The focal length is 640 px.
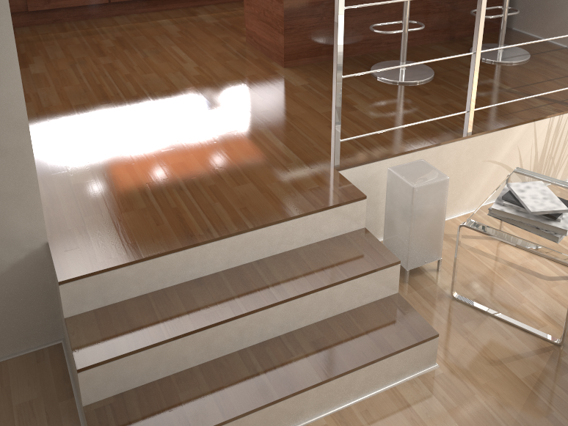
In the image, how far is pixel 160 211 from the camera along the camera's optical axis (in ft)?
8.41

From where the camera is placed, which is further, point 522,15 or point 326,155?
point 522,15

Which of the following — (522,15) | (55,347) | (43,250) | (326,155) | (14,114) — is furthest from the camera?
(522,15)

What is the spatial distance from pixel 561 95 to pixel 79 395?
9.35 ft

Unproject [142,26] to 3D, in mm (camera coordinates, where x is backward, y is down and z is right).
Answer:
(-4741, -1403, -1087)

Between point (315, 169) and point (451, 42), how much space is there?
6.94ft

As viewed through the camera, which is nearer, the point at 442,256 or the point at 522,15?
the point at 442,256

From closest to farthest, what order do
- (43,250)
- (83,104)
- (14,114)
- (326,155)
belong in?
(14,114), (43,250), (326,155), (83,104)

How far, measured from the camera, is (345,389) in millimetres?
2335

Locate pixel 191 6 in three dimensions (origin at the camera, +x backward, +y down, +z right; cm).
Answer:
(-523, -173, -78)

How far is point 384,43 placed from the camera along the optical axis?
4.20 meters

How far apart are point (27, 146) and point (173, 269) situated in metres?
0.67

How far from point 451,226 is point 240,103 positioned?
1.27m

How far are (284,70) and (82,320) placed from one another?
214 cm

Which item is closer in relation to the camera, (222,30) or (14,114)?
(14,114)

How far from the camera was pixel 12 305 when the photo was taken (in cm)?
246

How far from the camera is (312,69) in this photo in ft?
12.9

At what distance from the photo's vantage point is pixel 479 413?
2340mm

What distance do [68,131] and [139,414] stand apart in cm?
157

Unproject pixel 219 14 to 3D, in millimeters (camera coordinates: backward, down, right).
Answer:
(-5042, -1600, -532)

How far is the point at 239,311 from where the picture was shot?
231cm

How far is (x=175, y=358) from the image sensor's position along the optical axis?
7.42 ft

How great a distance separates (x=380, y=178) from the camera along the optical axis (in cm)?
299
